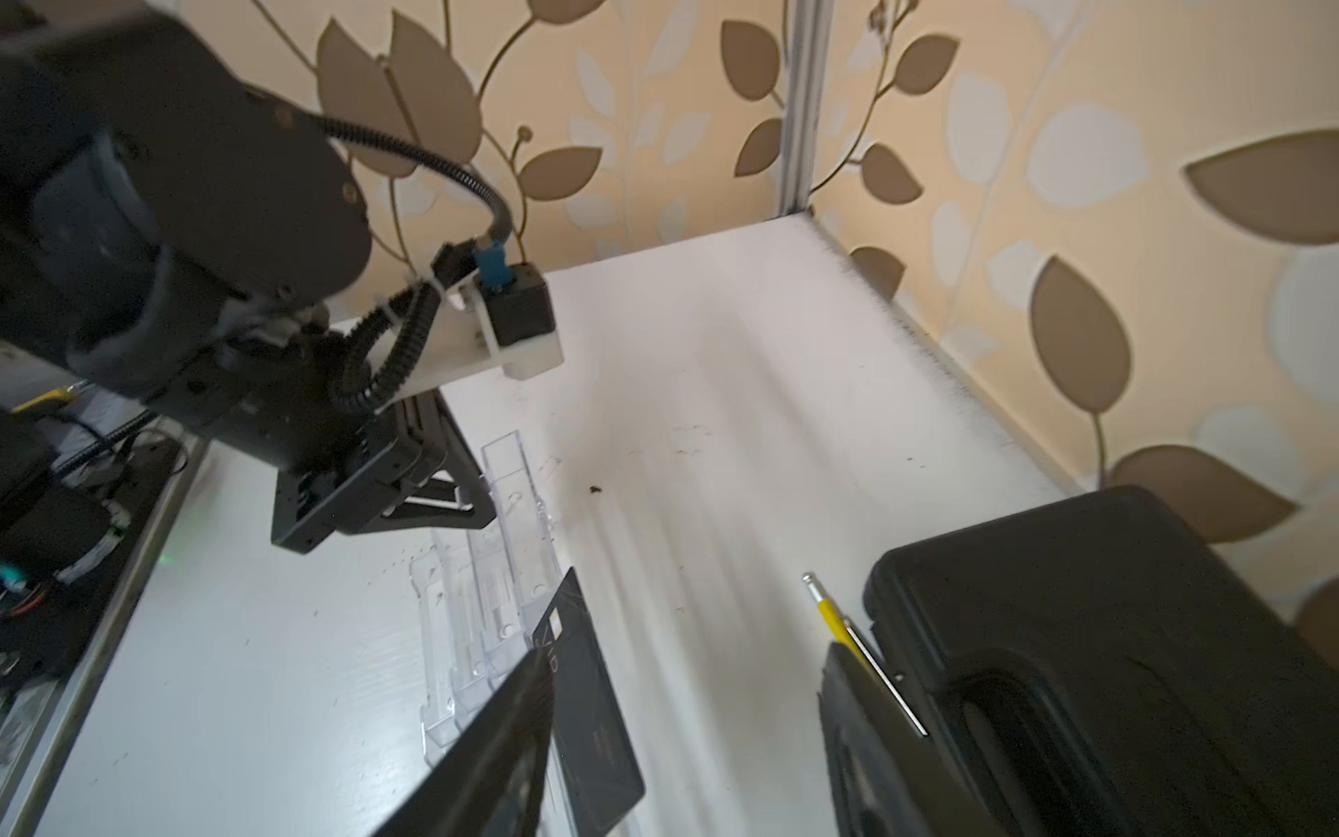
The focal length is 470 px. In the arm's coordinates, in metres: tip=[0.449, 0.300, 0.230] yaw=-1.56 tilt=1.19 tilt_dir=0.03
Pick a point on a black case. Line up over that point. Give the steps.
Black case: at (1118, 699)
Going straight down, the gripper lands at: (703, 794)
Error right in the image ≈ 0.197 m
Error up in the image ≈ 0.029 m
Image right, in the arm's axes = (cos(yaw), sin(yaw)) = (cos(-1.56), sin(-1.56)) = (0.011, -1.000)
Image up, in the arm's axes = (-sin(yaw), cos(yaw)) = (1.000, 0.011)
Move = error right × image right + error up × image up = 0.197 × (0.011, -1.000) + 0.029 × (1.000, 0.011) = (0.031, -0.197) m
Target = tip + move = (0.449, 0.300) + (0.031, -0.197) = (0.480, 0.103) m
Distance to move = √(0.031² + (-0.197)²) = 0.199 m
Already lined up (within 0.02 m)? 0.199 ≥ 0.02, so no
